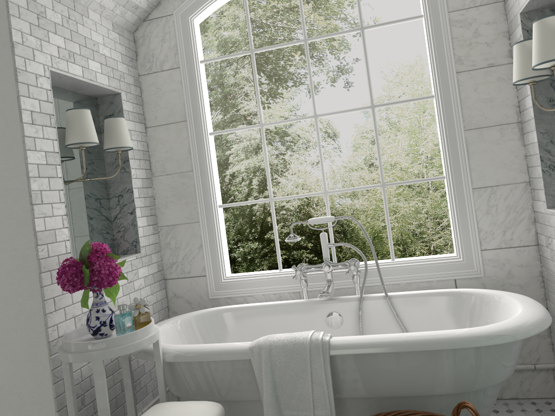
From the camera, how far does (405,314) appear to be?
2.80m

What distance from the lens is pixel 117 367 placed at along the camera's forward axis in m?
2.81

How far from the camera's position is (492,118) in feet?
9.68

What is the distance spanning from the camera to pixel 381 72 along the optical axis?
8072 millimetres

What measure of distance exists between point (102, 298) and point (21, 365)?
1.80 ft

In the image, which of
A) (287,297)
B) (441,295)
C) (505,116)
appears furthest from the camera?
(287,297)

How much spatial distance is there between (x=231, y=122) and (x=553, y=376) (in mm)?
6749

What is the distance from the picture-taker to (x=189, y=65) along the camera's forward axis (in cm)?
342

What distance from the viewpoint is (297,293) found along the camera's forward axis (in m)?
3.26

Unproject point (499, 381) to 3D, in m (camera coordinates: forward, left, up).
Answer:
(2.12, -0.98, -0.85)

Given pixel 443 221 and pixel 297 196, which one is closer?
pixel 297 196

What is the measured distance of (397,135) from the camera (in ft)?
26.3

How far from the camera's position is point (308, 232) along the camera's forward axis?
8408 millimetres

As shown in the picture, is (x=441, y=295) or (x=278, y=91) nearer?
(x=441, y=295)

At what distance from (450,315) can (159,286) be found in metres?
1.94

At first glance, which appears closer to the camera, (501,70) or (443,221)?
(501,70)

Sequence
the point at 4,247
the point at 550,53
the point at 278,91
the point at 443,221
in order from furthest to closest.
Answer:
the point at 278,91
the point at 443,221
the point at 4,247
the point at 550,53

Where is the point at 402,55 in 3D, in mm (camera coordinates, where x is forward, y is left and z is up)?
(7990, -2088, 2202)

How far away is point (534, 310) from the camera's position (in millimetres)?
2178

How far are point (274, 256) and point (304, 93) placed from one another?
293 centimetres

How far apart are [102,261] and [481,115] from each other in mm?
2337

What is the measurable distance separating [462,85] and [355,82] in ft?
17.4

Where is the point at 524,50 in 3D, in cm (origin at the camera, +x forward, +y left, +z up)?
(244, -126, 70)
